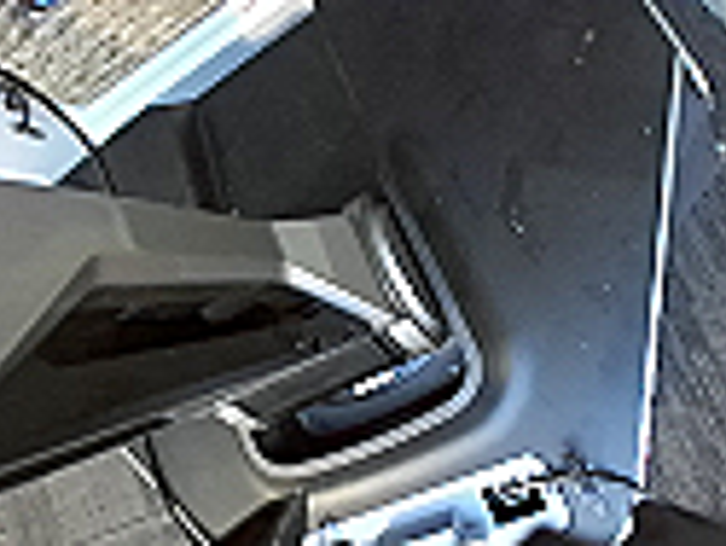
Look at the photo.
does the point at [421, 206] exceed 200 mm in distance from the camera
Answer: Yes
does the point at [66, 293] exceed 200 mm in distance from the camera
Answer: No
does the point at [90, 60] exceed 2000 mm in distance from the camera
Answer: No
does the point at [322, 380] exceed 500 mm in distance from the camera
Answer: No
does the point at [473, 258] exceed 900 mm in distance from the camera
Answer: No
